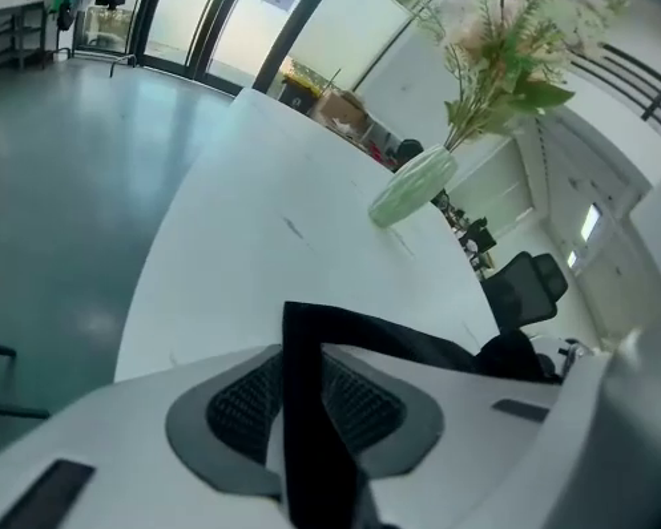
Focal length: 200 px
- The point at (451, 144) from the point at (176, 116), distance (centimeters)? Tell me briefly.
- They're about 195.1 centimeters apart.
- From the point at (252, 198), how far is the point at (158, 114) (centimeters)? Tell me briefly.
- I'd say 185.7 centimeters.
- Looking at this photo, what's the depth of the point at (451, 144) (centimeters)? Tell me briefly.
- Somewhere near 19.3 centimeters.
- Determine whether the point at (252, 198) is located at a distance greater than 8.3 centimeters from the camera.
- Yes
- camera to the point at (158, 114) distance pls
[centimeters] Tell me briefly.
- Estimated at 97.2 centimeters.
